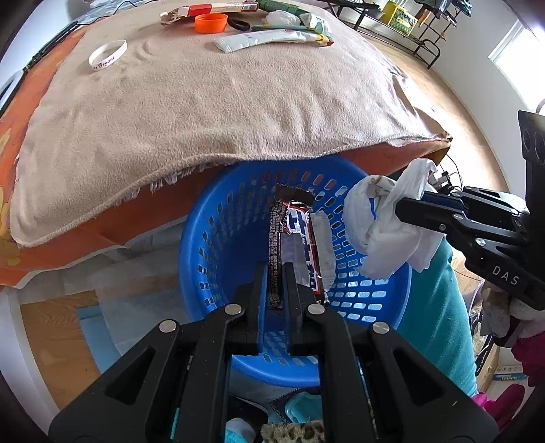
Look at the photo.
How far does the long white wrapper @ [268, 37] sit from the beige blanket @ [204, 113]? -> 15 cm
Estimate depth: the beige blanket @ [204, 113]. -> 14 cm
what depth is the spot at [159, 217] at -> 23 cm
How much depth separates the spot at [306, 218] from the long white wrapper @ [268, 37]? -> 5 cm
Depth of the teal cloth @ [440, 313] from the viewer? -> 23 cm
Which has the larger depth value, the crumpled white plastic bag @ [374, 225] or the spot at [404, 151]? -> The spot at [404, 151]
